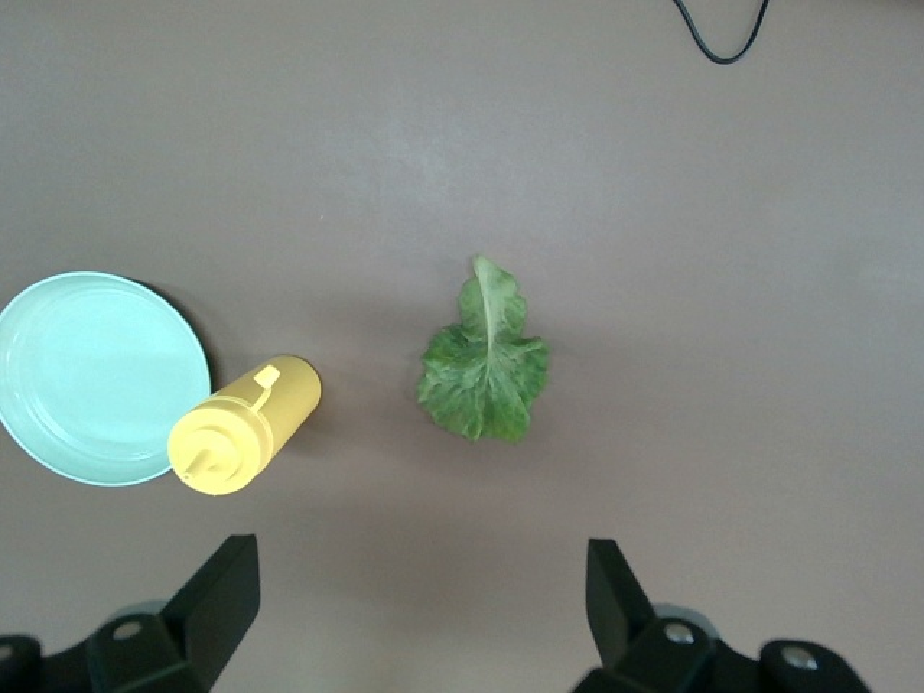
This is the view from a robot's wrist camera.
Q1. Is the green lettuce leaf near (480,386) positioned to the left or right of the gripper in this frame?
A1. right

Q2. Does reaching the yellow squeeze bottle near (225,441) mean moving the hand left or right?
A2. left

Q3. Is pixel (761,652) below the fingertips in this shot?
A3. yes

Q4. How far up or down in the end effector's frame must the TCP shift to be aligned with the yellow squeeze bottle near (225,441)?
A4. 0.021 m down

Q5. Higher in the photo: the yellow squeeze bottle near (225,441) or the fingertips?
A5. the yellow squeeze bottle near (225,441)

